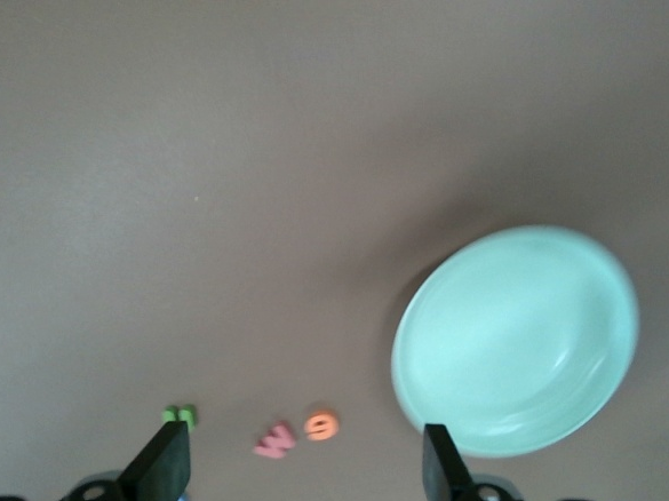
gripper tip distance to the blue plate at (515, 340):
26cm.
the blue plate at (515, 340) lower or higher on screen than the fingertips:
Higher.
